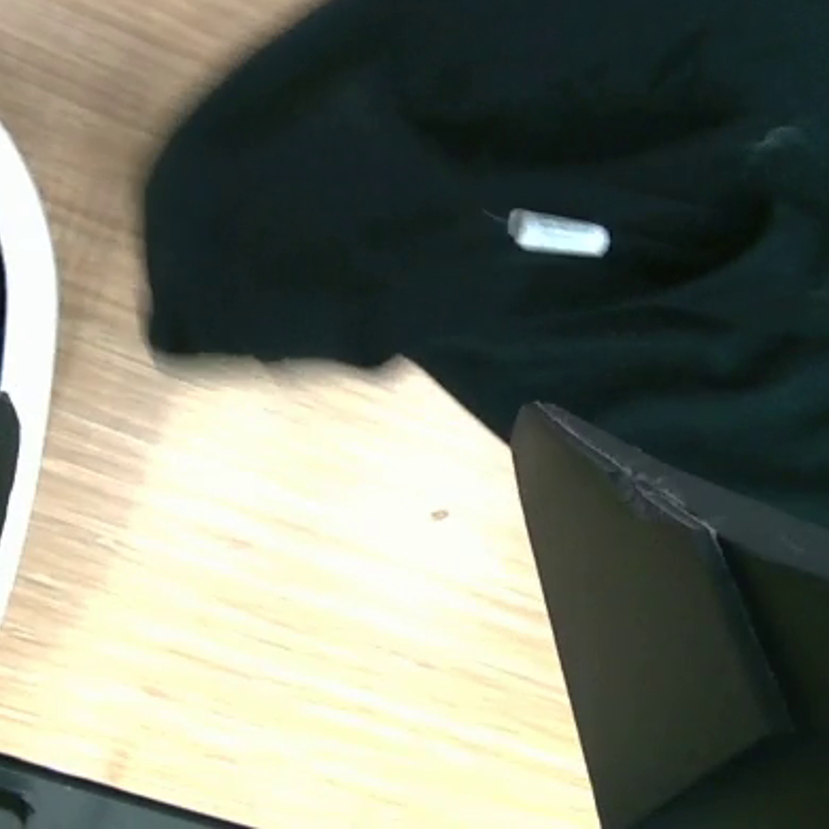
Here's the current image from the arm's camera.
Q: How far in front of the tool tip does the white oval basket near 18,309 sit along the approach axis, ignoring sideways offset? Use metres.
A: 0.053
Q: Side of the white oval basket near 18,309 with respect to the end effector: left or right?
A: left
